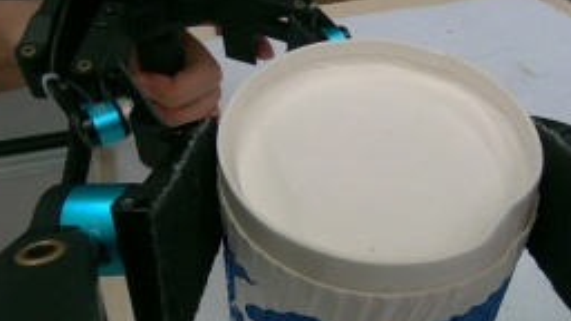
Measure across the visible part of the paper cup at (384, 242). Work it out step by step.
Actual size ≈ 5.3 cm
Edge pixels: (226, 242), (523, 242)
Size in pixels = 523 − 226 = 297 px
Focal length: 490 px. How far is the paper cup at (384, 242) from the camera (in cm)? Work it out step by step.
Distance from the camera = focal length × actual size / size in pixels = 490 × 5.3 / 297 = 8.7 cm
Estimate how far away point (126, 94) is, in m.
0.174
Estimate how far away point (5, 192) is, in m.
1.283
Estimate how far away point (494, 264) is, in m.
0.083
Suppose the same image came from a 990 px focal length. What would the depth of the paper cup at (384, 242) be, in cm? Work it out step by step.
Distance from the camera = focal length × actual size / size in pixels = 990 × 5.3 / 297 = 17.7 cm
